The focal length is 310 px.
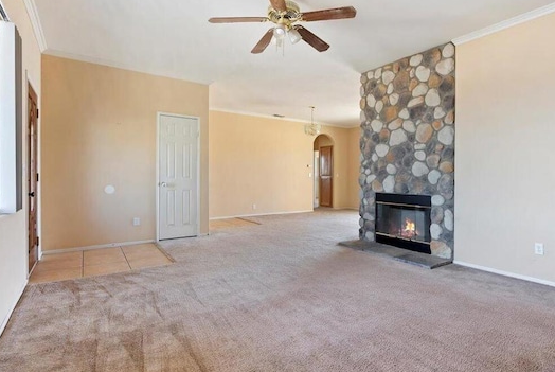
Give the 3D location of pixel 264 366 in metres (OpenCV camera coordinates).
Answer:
(-0.07, 1.01, 1.79)

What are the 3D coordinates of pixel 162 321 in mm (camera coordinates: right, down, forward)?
(-829, 984, 2353)

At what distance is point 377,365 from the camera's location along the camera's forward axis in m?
1.76

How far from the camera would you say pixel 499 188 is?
3.34 meters

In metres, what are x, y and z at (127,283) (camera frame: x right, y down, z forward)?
(-1.45, 0.95, 3.17)

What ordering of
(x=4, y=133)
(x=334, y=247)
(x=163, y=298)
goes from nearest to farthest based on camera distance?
(x=4, y=133), (x=163, y=298), (x=334, y=247)

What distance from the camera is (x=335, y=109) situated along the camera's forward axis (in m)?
7.54

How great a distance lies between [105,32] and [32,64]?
855 mm

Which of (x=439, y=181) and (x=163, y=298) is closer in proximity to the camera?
(x=163, y=298)

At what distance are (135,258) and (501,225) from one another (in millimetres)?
4371

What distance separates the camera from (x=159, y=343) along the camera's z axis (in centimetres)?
205

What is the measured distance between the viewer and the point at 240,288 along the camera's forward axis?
9.89ft

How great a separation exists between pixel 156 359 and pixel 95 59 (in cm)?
425

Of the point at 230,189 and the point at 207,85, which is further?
the point at 230,189

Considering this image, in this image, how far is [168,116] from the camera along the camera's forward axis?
5157 mm

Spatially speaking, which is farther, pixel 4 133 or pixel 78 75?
pixel 78 75

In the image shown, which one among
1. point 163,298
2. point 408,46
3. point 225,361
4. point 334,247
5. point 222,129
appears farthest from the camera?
point 222,129

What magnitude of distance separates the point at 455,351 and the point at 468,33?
3377mm

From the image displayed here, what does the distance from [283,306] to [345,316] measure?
51cm

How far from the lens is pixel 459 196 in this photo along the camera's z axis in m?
3.71

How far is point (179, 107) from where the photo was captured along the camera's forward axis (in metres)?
5.25

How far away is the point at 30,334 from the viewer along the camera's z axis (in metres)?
2.21

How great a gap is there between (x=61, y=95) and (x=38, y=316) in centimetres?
317
